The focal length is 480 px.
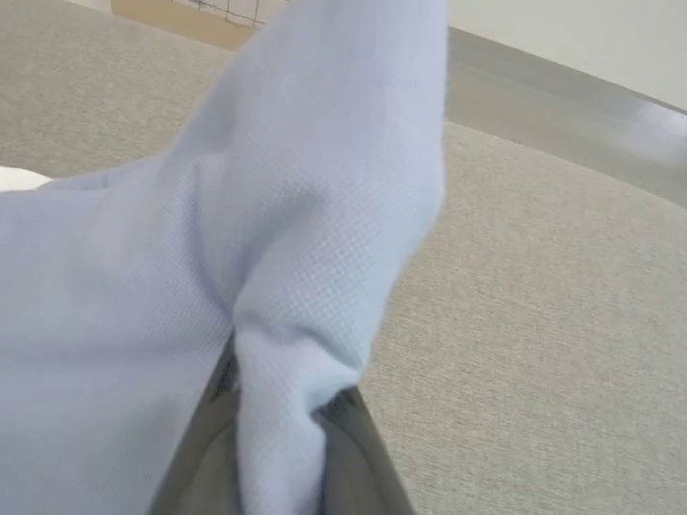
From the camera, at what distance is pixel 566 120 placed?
1.110 metres

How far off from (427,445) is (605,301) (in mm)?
171

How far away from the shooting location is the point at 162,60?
12.81 inches

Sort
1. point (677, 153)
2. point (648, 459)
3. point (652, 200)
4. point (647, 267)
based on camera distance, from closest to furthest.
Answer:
point (648, 459) → point (647, 267) → point (652, 200) → point (677, 153)

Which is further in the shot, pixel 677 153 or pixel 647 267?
pixel 677 153

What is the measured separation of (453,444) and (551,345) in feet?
0.309

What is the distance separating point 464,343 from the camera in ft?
0.908

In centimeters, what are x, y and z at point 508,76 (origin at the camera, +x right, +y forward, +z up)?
(33.9, 108.8, 37.6)

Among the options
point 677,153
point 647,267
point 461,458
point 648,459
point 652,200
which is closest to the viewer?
point 461,458

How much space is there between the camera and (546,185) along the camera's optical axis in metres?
0.388

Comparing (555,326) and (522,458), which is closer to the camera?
(522,458)

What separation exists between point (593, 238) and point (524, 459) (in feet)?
0.594

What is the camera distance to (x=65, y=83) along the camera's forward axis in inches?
11.12

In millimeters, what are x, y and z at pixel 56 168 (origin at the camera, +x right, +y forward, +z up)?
(-157, 247, 50)

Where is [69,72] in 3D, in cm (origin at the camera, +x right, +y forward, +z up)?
(-17.5, 29.0, 12.0)

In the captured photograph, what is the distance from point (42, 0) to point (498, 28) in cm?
86.6

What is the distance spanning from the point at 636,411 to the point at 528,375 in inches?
2.85

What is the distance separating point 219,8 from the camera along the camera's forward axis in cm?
81.8

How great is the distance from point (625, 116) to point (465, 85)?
35.6cm

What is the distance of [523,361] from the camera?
285 millimetres

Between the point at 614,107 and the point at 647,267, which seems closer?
the point at 647,267

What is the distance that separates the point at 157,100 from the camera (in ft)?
0.985

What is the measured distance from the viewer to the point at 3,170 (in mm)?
231
